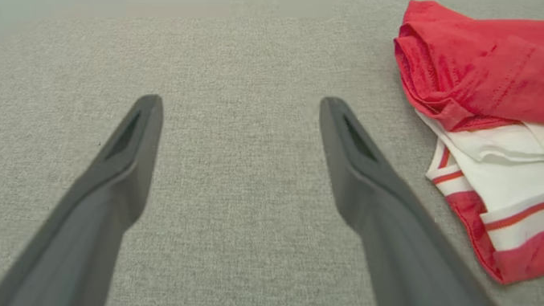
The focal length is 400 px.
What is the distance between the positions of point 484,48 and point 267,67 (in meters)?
0.160

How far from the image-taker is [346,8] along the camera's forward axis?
0.418m

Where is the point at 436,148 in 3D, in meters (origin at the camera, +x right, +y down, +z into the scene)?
(0.102, -0.004, 0.257)

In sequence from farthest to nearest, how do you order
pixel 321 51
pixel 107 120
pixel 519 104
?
pixel 321 51, pixel 107 120, pixel 519 104

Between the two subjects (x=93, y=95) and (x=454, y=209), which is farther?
(x=93, y=95)

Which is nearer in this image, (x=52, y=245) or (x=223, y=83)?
(x=52, y=245)

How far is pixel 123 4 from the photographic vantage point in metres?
0.462

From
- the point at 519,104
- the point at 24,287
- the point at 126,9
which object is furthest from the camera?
the point at 126,9

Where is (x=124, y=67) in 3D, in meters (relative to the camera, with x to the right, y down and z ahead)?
(-0.135, -0.077, 0.339)

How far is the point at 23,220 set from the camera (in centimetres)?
23.0

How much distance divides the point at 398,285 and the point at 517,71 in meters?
0.252

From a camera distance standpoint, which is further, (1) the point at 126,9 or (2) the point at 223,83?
(1) the point at 126,9

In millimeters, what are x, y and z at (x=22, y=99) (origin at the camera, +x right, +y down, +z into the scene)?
(-214, -44, 312)

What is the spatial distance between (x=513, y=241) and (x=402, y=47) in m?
0.147

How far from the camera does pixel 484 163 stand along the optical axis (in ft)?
0.780

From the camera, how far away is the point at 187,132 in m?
0.277

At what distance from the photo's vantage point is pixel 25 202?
238mm

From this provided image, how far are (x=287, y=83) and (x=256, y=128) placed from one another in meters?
0.057

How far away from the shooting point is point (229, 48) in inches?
13.96

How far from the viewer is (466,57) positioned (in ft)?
0.904

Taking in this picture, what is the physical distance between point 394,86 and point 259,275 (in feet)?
0.590

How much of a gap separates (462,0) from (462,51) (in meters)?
0.203

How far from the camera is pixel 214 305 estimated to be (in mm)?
205
